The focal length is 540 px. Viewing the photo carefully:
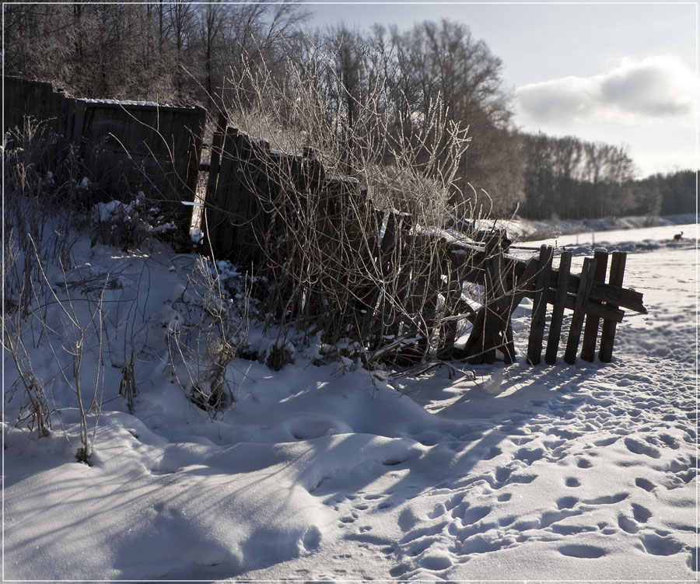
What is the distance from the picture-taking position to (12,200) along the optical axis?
530cm

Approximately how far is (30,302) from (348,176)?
2806 millimetres

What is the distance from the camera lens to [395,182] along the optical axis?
4543 mm

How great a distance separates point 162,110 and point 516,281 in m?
4.33

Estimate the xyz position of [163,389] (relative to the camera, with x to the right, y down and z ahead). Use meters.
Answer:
(-1.36, 0.72, 3.95)

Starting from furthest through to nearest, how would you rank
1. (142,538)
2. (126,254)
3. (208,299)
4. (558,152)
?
(558,152) > (126,254) > (208,299) > (142,538)

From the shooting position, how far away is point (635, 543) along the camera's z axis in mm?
2582

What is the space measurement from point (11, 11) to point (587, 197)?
6420 centimetres

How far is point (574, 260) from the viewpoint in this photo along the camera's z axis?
15.9 m

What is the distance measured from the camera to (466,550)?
8.52 feet

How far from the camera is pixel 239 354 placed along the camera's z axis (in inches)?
185

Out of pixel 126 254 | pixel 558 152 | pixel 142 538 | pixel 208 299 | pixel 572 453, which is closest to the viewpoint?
pixel 142 538

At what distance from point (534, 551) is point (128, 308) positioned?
3.70 m

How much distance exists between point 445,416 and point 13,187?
491 centimetres

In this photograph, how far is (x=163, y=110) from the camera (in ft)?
20.2

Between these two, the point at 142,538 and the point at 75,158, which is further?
the point at 75,158

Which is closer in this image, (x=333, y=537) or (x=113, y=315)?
(x=333, y=537)

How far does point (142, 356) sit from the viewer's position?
4.28 meters

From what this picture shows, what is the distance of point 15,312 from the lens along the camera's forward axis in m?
4.21

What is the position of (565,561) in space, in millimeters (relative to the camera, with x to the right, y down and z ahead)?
(975, 1220, 2455)

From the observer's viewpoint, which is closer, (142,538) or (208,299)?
(142,538)

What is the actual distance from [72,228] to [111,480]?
11.2ft

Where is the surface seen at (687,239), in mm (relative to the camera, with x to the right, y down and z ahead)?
(15319, -2362, 24547)
